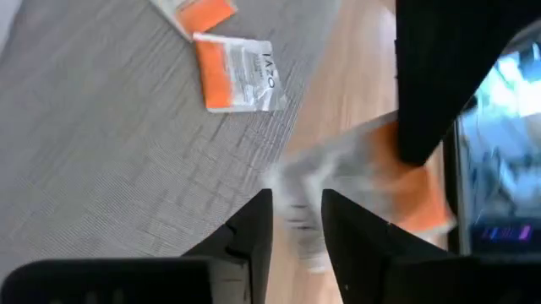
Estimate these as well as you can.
Q1. Looking at this photo, is the surface at (x=342, y=199) farther from the camera than the surface at (x=288, y=15)?
A1. No.

Q2. Which one's nearer, the surface at (x=181, y=161) or the surface at (x=519, y=154)?
A2. The surface at (x=181, y=161).

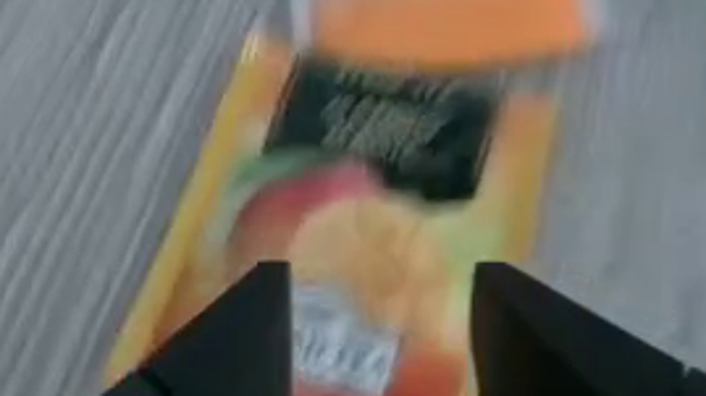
Q3. Looking at this photo, is the surface at (x=528, y=344) farther from the camera than the surface at (x=14, y=237)?
A3. No.

Q4. Which one's nearer, the surface at (x=657, y=198) or the surface at (x=35, y=90)?
A4. The surface at (x=657, y=198).

